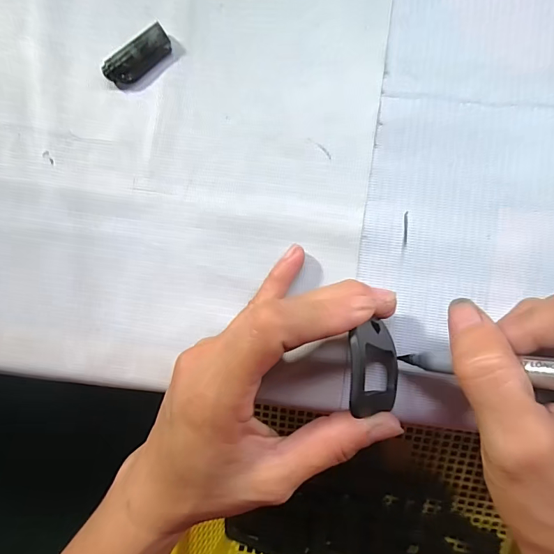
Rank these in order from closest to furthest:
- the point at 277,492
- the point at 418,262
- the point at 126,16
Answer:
the point at 277,492 → the point at 418,262 → the point at 126,16

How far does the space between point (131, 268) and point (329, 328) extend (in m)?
0.121

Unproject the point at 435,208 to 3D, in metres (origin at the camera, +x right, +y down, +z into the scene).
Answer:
(0.080, -0.034, 0.198)

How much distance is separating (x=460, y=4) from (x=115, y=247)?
8.58 inches

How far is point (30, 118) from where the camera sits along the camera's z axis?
22.3 cm

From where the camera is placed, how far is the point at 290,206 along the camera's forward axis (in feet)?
0.682

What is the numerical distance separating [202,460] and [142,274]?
0.336ft

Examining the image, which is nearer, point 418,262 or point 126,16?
point 418,262

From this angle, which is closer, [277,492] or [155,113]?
[277,492]

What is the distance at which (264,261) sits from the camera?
0.208 m

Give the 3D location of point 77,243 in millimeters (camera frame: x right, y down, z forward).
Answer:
(-107, -18, 212)

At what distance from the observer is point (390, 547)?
0.349m

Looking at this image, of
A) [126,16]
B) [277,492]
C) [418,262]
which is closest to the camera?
[277,492]

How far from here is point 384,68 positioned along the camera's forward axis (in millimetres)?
204

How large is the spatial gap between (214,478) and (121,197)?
147 mm

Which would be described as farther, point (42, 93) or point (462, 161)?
point (42, 93)

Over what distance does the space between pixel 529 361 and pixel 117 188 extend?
0.206 m

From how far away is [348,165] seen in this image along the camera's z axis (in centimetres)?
20.5

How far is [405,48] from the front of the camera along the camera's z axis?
0.203 metres

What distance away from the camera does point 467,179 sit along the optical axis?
19.8 cm

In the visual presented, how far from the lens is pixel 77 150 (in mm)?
219

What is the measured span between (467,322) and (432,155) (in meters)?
0.094

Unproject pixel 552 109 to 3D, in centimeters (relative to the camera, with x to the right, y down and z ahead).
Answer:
(13.5, -8.3, 19.4)
